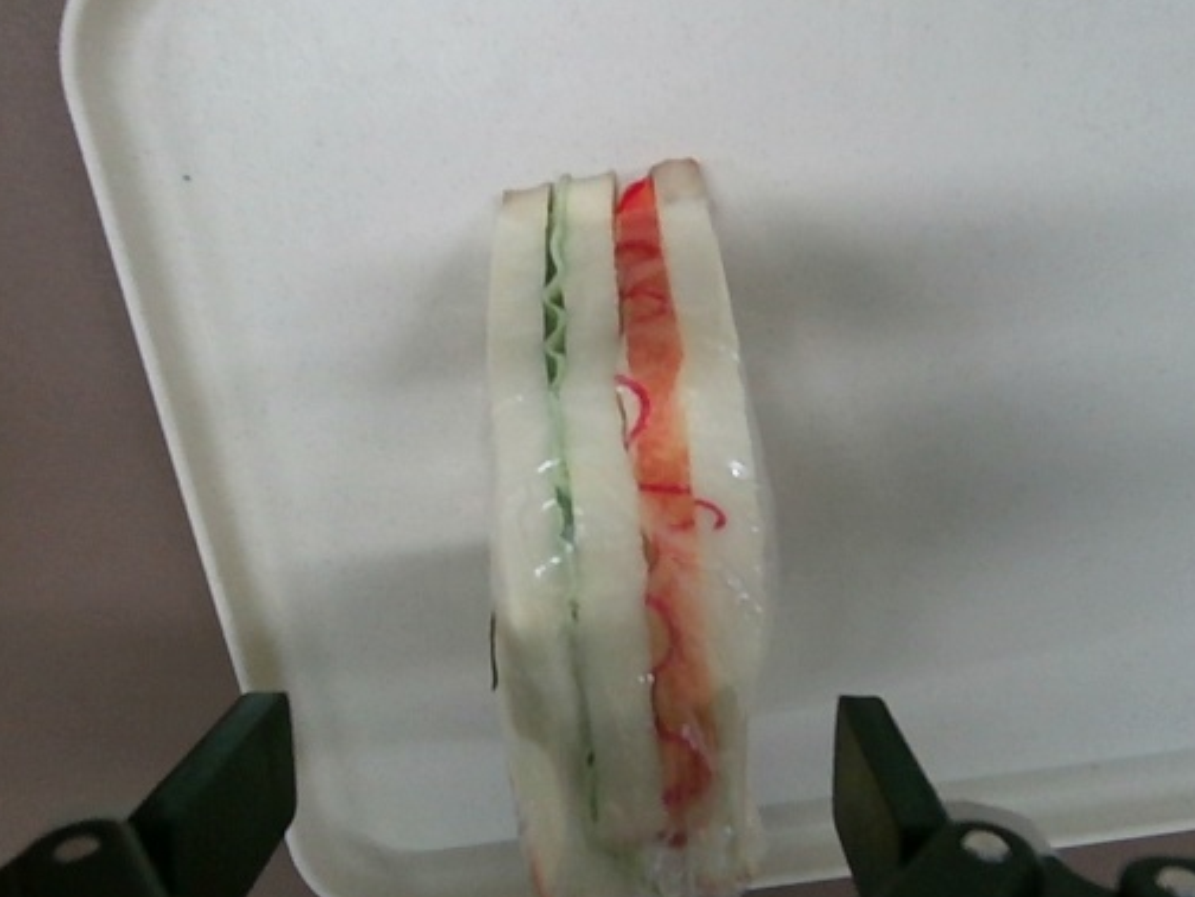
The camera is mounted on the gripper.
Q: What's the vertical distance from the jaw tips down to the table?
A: 83 mm
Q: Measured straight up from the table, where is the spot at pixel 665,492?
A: 68 mm
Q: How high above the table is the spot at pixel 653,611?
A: 84 mm
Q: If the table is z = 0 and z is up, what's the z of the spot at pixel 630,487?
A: 67 mm
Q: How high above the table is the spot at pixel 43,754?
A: 0 mm
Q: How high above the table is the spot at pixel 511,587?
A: 79 mm
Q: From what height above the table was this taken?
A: 223 mm
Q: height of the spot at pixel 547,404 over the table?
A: 52 mm
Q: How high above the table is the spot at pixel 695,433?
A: 60 mm
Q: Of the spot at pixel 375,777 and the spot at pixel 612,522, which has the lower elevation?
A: the spot at pixel 375,777
